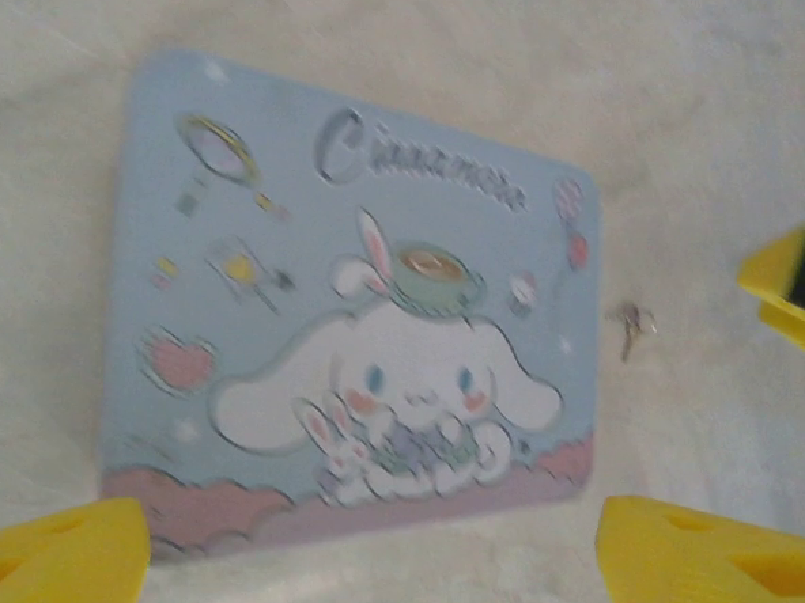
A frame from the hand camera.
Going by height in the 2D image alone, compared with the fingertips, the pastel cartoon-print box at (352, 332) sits higher.
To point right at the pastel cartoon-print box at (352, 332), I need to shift 0.5 centimeters left and 0.2 centimeters up.
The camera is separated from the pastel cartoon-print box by 15.6 centimeters.
